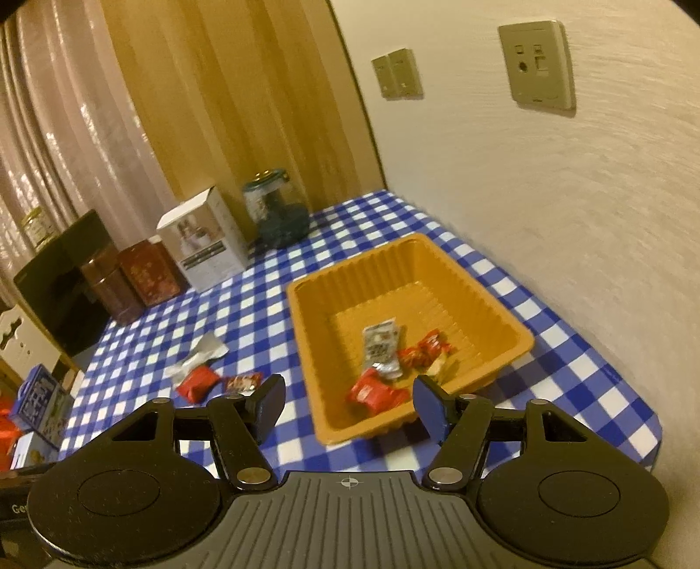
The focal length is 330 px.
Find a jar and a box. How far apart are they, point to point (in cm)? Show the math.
Jar: pixel (275, 208), depth ≈ 66.4 cm
Box: pixel (200, 233), depth ≈ 62.0 cm
Difference in the image plane ≈ 16.3 cm
Depth difference = 66.4 - 62.0 = 4.4 cm
Straight-line distance = √(difference in the image plane² + depth difference²) = √(16.3² + 4.4²) = 16.9 cm
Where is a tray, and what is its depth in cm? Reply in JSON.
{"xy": [409, 281], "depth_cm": 48.7}
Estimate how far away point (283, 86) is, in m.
0.62
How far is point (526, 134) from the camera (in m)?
0.28
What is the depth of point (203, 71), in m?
0.54
